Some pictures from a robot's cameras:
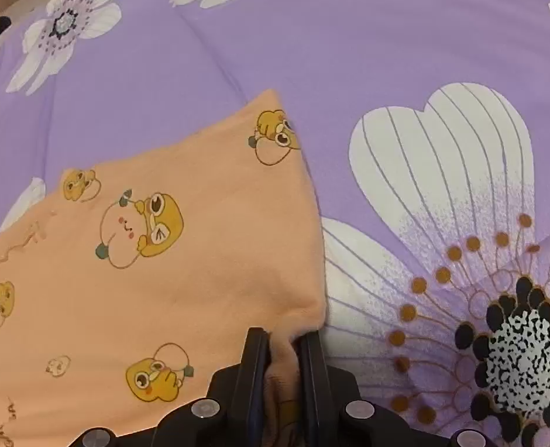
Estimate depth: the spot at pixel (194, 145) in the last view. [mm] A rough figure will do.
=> about 170 millimeters
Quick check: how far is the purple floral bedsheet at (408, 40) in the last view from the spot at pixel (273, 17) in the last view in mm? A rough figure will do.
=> about 117 millimeters
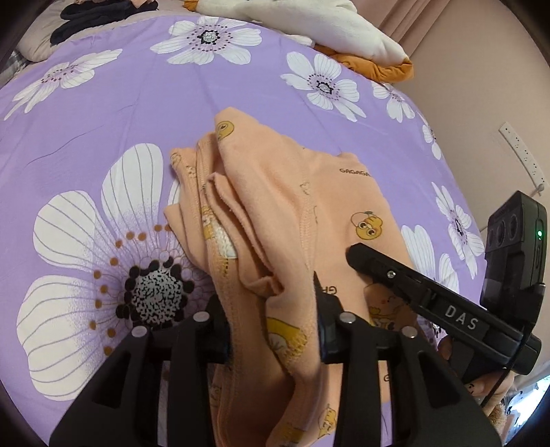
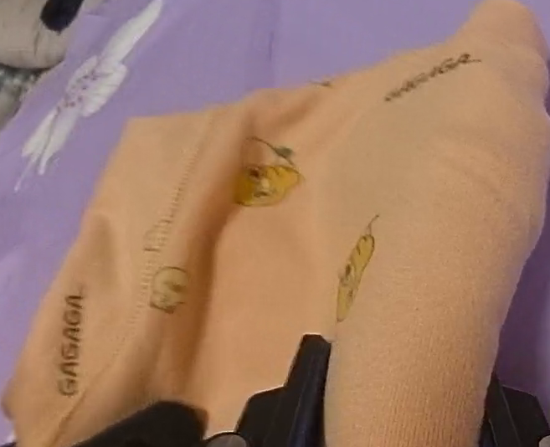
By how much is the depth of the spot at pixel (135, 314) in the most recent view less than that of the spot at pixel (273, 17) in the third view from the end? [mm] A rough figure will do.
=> 113 millimeters
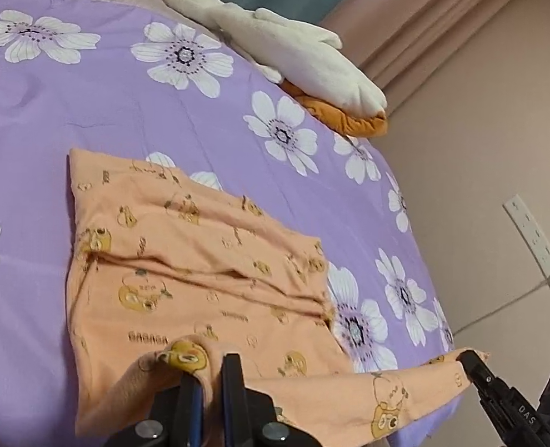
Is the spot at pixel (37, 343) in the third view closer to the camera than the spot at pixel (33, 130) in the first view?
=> yes
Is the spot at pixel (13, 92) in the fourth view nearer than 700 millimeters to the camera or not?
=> yes
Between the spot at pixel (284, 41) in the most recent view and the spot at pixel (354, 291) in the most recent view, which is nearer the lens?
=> the spot at pixel (354, 291) in the most recent view
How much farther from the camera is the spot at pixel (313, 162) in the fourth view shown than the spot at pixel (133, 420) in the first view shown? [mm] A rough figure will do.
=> 746 millimeters
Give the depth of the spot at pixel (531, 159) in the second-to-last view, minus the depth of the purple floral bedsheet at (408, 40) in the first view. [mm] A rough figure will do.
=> -91 millimeters
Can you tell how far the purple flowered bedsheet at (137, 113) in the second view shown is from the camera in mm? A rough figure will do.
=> about 168 millimeters
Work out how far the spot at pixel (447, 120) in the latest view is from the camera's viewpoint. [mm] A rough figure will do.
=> about 1584 millimeters
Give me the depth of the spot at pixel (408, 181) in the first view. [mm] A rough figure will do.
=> about 136 millimeters
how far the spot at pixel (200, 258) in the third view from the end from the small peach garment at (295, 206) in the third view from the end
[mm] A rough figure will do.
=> about 60 millimeters
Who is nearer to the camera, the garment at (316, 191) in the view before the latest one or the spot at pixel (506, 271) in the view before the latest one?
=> the spot at pixel (506, 271) in the view before the latest one
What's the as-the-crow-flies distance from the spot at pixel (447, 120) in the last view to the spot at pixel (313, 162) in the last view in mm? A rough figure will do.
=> about 1172 millimeters
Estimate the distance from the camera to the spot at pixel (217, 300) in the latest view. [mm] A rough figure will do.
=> about 314 millimeters
